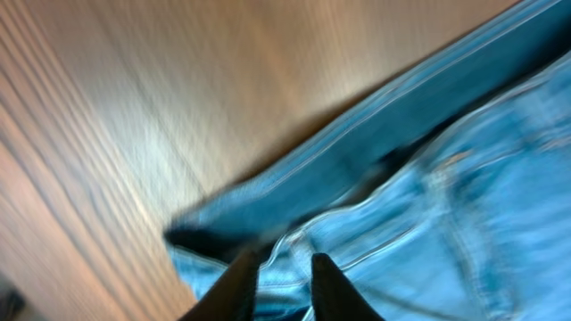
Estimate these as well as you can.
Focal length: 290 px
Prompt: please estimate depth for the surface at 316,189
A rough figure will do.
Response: 20 centimeters

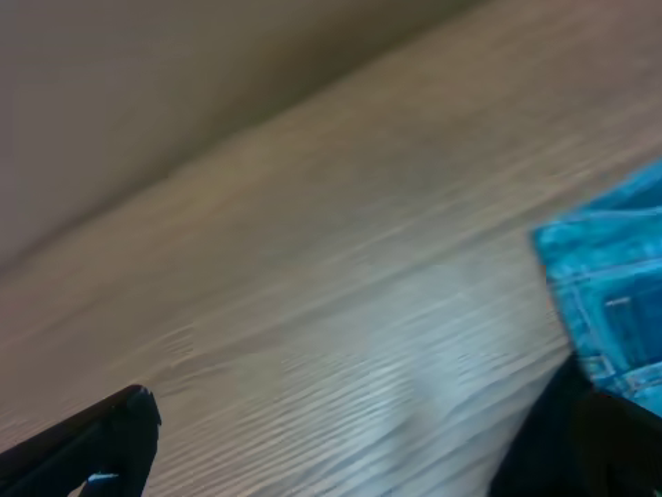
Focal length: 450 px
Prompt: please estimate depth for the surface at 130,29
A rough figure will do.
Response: 26 centimeters

